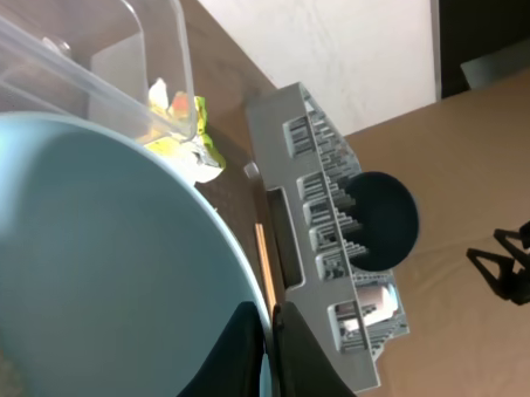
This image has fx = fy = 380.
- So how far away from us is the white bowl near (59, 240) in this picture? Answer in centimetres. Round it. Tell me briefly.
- That's 13 centimeters.
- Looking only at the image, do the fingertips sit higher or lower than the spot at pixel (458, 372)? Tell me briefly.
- The fingertips are higher in the image.
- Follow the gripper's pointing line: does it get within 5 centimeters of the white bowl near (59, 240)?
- No
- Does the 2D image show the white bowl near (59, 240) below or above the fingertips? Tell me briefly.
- The white bowl near (59, 240) appears above the fingertips in the 2D image.
